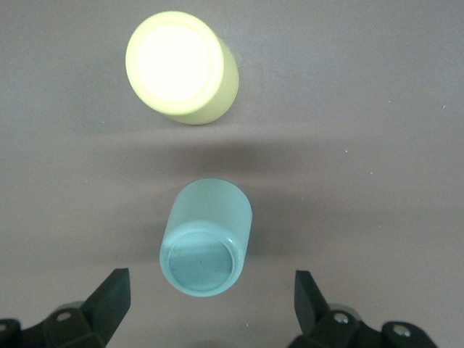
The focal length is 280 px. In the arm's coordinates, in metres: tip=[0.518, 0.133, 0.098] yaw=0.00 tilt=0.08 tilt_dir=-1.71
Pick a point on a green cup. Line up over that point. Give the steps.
Green cup: pixel (206, 238)
Spot straight below the gripper: (217, 260)
Error right in the image ≈ -0.006 m
Error up in the image ≈ 0.016 m
Image right, in the arm's axes = (cos(yaw), sin(yaw)) = (cos(0.00), sin(0.00)) = (1.000, 0.000)
Image up, in the arm's axes = (-sin(yaw), cos(yaw)) = (0.000, 1.000)
Move = error right × image right + error up × image up = -0.006 × (1.000, 0.000) + 0.016 × (0.000, 1.000) = (-0.006, 0.016) m
New position = tip + move = (0.518, 0.133) + (-0.006, 0.016) = (0.512, 0.149) m
Distance to move = √((-0.006)² + 0.016²) = 0.017 m
Lined up already (within 0.02 m)? 0.017 < 0.02, so yes
